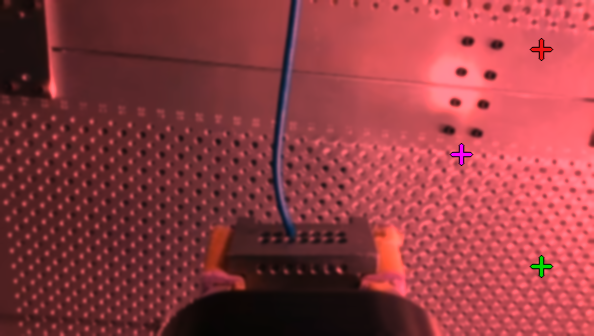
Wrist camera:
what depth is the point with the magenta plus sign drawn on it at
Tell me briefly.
Looks like 46.1 centimetres.
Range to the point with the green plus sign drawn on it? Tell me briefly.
Around 50.5 centimetres.
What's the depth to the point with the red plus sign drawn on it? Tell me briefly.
It's roughly 42.8 centimetres from the lens.
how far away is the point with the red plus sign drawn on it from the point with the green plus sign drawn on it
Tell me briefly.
roughly 25.2 centimetres
